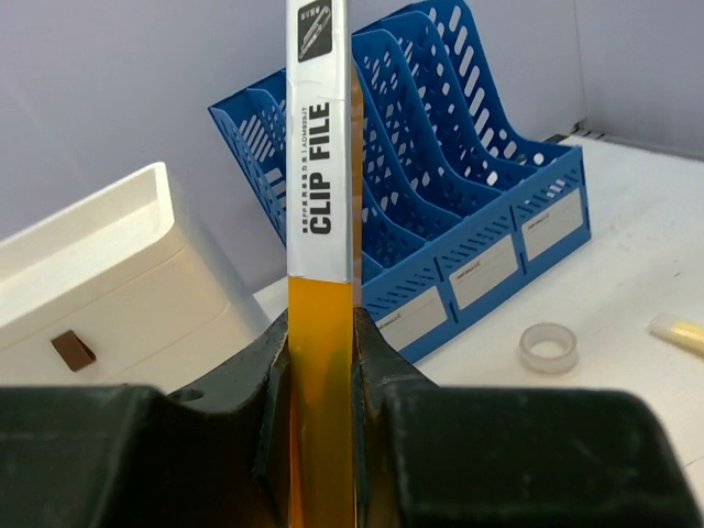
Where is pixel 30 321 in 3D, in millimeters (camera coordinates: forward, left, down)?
(370, 271, 46)

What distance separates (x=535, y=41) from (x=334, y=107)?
77.8 cm

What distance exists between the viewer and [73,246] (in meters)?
0.512

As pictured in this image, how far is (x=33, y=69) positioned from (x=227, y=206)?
298 mm

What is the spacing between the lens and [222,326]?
17.20 inches

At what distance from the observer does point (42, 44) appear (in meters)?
0.539

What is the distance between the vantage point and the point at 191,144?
63.6cm

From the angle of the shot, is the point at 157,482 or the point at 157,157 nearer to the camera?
the point at 157,482

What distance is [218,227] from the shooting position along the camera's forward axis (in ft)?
2.297

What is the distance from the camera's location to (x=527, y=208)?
466 mm

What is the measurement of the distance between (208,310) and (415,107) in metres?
0.334

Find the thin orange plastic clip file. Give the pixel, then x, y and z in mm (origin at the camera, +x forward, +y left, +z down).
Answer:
(319,165), at (94, 5, -22)

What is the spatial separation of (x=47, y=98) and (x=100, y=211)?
0.614 ft

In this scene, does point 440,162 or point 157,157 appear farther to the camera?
point 157,157

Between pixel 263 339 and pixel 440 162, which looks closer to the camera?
pixel 263 339

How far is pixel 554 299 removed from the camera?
47.6 cm

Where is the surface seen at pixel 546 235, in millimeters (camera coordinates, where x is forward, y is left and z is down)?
(494, -233, -37)

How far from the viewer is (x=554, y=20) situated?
704 millimetres
